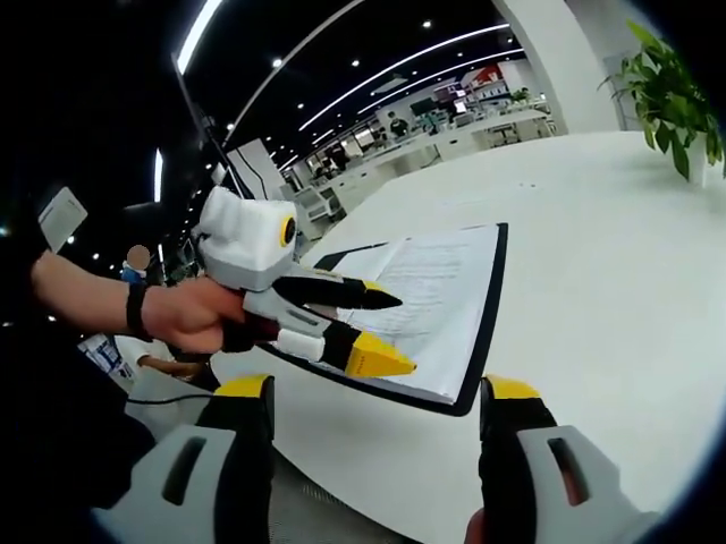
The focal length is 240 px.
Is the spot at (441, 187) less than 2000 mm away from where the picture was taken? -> Yep
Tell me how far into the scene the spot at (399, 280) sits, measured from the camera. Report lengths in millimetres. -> 365 mm
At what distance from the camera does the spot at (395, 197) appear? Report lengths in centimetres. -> 83.7 cm
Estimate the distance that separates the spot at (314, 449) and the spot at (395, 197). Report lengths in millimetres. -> 806 mm
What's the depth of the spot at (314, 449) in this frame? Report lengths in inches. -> 7.8 in
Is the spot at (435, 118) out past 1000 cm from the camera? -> Nope
